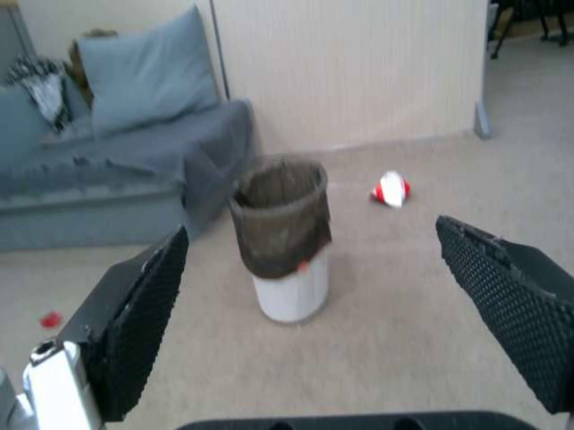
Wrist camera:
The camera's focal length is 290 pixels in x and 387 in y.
> What distance is point (372, 326) from the camera at, in metres? Return JSON.
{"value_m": 0.64}
> Is point (289, 331) further away from the camera than point (172, 86)? Return JSON.
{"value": false}
> Point (75, 65) nearer to the lens than point (110, 234)? Return JSON.
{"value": false}
> From the camera's viewpoint, is point (297, 77) closer in than point (302, 312)? Return JSON.
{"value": false}
> Estimate, in the real 3D scene, the distance from point (75, 65) to point (297, 77). Use metres. Return JSON.
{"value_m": 1.21}
